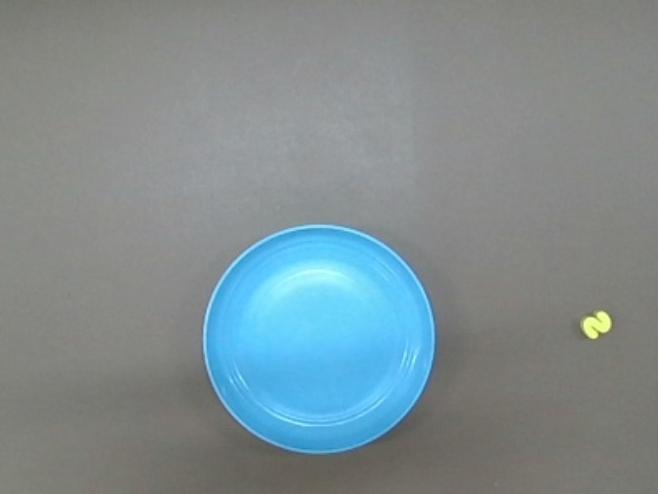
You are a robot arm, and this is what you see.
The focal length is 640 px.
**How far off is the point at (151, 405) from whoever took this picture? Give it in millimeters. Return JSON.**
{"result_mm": 561}

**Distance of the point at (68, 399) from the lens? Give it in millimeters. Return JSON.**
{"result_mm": 558}

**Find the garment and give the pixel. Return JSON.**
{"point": null}

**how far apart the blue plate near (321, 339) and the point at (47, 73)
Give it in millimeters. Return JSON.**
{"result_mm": 334}

